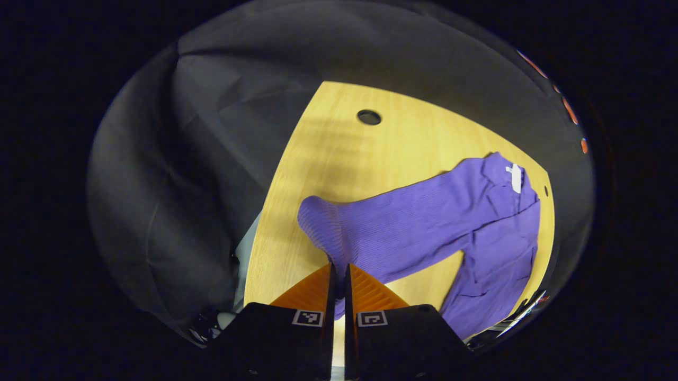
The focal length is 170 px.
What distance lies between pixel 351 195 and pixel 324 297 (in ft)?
0.69

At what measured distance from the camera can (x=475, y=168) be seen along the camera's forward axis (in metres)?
0.29

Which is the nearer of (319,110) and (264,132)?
(319,110)

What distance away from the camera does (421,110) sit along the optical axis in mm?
350

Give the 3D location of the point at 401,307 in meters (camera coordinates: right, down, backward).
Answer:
(0.033, 0.068, -0.066)

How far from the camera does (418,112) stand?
348mm

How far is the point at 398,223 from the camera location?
26.2cm

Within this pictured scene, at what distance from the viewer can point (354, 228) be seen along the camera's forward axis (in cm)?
25.8

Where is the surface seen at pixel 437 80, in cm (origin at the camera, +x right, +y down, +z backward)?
(23.1, -30.3, -25.6)

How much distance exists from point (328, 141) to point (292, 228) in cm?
19.7

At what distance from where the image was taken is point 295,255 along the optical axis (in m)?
0.24

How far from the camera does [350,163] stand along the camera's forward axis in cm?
30.2

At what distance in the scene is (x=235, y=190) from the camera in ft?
2.18

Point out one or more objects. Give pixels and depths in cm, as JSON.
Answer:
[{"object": "table", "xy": [328, 153], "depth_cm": 30.8}]

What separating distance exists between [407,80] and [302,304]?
48.1cm

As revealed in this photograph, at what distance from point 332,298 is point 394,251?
188 mm

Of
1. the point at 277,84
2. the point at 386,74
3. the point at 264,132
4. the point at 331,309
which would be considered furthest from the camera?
the point at 264,132

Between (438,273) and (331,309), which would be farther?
(438,273)
